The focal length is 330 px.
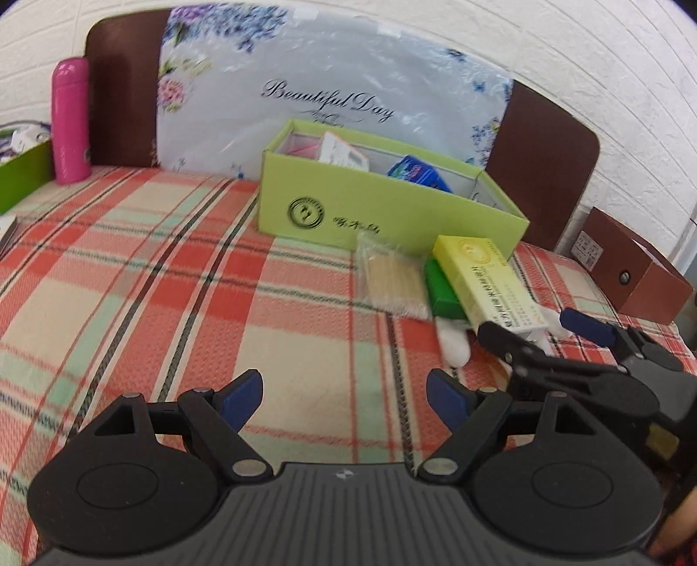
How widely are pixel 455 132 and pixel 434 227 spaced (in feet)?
0.61

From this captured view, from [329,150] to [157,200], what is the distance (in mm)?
210

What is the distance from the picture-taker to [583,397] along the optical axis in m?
0.11

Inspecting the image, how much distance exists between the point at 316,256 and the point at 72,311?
22.6cm

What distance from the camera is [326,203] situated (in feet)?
0.96

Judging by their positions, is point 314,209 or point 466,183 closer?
point 314,209

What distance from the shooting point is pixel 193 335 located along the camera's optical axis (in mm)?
211

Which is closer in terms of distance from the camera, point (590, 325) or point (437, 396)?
point (437, 396)

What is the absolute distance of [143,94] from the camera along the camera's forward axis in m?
0.33

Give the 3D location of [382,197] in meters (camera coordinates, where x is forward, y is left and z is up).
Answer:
(0.288, -0.035, 0.090)

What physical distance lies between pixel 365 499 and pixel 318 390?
0.15 m

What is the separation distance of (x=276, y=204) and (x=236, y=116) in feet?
0.61

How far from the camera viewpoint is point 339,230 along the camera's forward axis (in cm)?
31.5

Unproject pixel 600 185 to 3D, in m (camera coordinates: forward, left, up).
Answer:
(0.443, -0.482, 0.206)

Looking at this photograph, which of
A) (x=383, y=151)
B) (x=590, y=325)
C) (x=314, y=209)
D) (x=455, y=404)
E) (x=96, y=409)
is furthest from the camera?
(x=383, y=151)

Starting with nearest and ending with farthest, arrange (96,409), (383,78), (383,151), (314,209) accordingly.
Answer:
(96,409) < (314,209) < (383,78) < (383,151)

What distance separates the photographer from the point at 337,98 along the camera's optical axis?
36.2cm

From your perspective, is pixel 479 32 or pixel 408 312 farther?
pixel 479 32

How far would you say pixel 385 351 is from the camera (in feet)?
0.79

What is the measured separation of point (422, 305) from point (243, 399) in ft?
0.63

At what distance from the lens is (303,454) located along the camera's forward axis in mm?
167

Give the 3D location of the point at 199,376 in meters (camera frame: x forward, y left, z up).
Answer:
(0.189, 0.093, -0.052)

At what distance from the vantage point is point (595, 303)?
390 millimetres
